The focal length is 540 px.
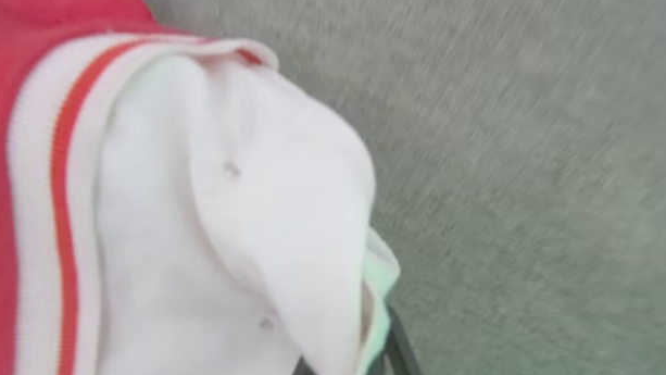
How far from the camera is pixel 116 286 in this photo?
11.1 cm

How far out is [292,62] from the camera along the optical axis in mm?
154

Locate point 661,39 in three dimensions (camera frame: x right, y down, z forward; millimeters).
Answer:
(88, -39, 144)

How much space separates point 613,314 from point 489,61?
73mm

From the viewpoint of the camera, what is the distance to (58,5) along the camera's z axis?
0.146m

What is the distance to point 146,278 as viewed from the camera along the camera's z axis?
0.363 feet

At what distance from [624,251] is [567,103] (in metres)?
0.041

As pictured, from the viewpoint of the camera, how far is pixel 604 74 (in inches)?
5.63

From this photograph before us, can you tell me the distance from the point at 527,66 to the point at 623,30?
2.8 cm

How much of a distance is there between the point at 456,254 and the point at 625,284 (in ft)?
0.136

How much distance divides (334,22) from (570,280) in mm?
94

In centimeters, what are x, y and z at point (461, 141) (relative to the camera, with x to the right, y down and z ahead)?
(3.4, -1.2, 14.3)

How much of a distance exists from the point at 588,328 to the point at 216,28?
5.08 inches

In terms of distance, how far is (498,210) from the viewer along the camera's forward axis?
137 mm

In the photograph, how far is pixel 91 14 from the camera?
146mm

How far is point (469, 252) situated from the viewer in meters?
0.136

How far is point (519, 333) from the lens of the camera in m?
0.130

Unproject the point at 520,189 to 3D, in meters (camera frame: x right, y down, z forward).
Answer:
(0.048, 0.001, 0.138)
